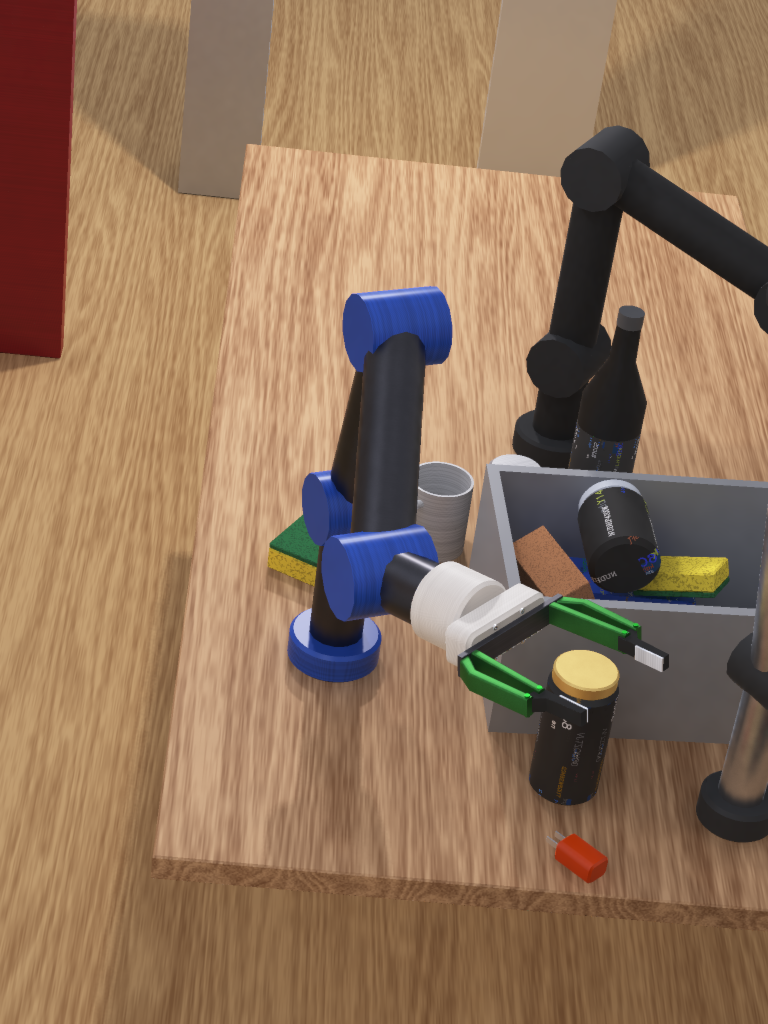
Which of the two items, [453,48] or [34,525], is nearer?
[34,525]

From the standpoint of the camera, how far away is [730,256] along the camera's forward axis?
2.562 meters

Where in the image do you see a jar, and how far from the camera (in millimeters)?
(567, 744), 2208 millimeters

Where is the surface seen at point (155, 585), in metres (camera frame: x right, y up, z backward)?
(-0.365, -0.117, -3.545)

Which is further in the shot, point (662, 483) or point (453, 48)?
point (453, 48)

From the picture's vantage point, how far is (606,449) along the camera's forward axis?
8.467 ft

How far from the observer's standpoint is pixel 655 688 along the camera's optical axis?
2.323 m

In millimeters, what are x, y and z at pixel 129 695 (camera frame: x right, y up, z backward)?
(-379, -274, -3308)

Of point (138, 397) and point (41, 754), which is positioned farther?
point (138, 397)

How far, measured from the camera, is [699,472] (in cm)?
282.8

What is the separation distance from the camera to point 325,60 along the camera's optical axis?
5.432 metres

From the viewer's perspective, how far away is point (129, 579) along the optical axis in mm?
3551

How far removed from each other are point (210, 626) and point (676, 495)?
541 millimetres

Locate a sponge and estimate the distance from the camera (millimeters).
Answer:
[688, 577], 2387 millimeters

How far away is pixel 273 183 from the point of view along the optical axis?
338.9cm

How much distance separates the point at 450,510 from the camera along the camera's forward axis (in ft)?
8.378

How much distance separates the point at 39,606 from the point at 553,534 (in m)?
1.209

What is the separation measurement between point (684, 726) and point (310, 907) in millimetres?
809

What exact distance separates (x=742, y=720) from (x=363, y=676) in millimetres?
428
